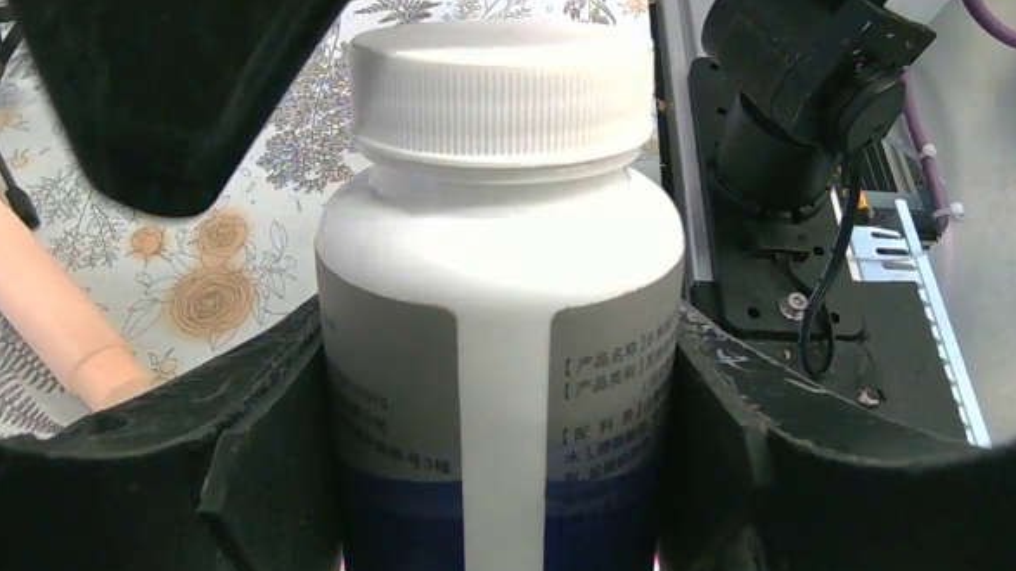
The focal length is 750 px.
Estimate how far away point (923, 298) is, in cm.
38.7
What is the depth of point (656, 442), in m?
0.101
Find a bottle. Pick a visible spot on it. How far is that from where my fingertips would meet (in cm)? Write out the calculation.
Where the fingertips would meet: pixel (499, 292), depth ≈ 14.9 cm
Bottle: pixel (501, 295), depth ≈ 8.0 cm
Ahead = object depth − fingertip depth = 8.0 − 14.9 = -6.9 cm
Right of the fingertips ≈ 0.1 cm
Down from the fingertips ≈ -0.8 cm
Distance = √(ahead² + right² + down²) = √((-6.9)² + 0.1² + (-0.8)²) = 6.9 cm
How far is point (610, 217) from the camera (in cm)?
8.6
